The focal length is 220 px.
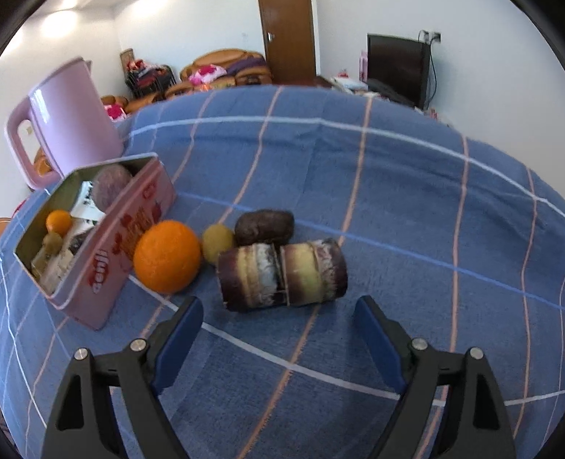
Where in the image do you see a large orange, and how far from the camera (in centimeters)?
[165, 255], 11.1 centimeters

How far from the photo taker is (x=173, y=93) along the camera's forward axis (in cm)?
239.9

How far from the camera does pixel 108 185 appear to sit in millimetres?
159

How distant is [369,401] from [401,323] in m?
0.048

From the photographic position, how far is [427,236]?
0.138 m

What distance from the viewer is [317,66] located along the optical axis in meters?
3.190

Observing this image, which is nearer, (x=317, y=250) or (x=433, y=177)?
(x=317, y=250)

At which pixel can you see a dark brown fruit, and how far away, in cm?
(264, 226), 12.7 cm

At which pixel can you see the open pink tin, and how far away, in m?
(113,260), 0.125 m

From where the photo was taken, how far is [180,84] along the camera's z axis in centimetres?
243.7

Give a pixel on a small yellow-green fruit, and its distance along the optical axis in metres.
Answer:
(218, 242), 0.129 metres

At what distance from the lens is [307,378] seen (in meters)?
0.093

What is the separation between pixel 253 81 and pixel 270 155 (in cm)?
304.1

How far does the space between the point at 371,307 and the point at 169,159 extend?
25.2cm

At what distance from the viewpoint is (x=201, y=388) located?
0.090m

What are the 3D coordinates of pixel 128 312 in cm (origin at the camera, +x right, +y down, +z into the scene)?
(-10.7, 5.7, 12.0)

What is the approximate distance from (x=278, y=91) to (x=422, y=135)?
0.141 m

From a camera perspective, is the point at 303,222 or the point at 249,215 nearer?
the point at 249,215

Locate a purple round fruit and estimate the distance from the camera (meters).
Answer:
(111, 182), 0.160 meters

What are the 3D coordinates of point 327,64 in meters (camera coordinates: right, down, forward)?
(0.712, -2.567, 2.705)

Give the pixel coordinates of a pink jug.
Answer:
(71, 118)

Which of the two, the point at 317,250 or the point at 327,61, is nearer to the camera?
the point at 317,250

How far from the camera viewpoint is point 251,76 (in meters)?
2.466
